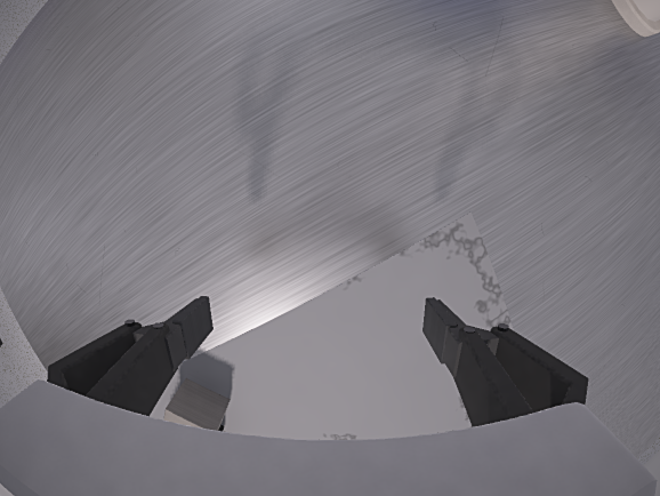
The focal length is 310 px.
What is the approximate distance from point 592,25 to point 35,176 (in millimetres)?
536

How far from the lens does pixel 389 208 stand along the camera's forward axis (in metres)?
0.192

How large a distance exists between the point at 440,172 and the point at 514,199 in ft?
0.202

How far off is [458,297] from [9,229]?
44.7cm

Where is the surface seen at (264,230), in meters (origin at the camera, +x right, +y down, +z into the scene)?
(-0.043, -0.011, 0.197)

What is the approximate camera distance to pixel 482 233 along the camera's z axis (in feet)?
0.638

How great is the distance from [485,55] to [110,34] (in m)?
0.296

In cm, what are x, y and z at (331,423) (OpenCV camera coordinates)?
(0.1, 15.1, 23.3)

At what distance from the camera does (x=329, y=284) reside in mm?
204

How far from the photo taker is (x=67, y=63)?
16.5cm

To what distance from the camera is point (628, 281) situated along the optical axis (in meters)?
0.202

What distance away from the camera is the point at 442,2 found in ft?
0.514

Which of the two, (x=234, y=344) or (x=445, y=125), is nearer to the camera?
(x=445, y=125)

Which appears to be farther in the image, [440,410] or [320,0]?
[440,410]

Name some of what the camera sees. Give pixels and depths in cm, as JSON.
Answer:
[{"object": "block", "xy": [196, 407], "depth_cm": 20.3}]

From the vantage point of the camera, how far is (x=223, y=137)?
0.183 meters

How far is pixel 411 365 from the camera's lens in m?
0.218
